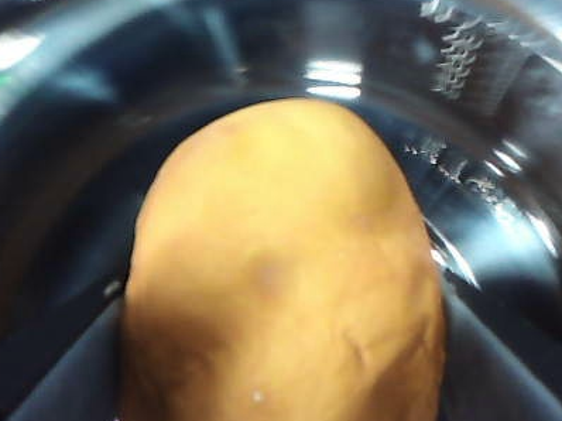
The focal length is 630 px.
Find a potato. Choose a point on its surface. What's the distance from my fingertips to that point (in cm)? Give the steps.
Where the fingertips would meet: pixel (281, 280), depth ≈ 13.4 cm
Potato: pixel (281, 322), depth ≈ 9.2 cm
Forward = object depth − fingertip depth = 9.2 − 13.4 = -4.2 cm
Right of the fingertips ≈ 0.0 cm
Down from the fingertips ≈ -0.2 cm
Total distance = √(forward² + right² + down²) = √((-4.2)² + 0.0² + (-0.2)²) = 4.2 cm
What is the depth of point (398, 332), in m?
0.10
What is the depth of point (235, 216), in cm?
9.9
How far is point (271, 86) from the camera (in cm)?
19.8
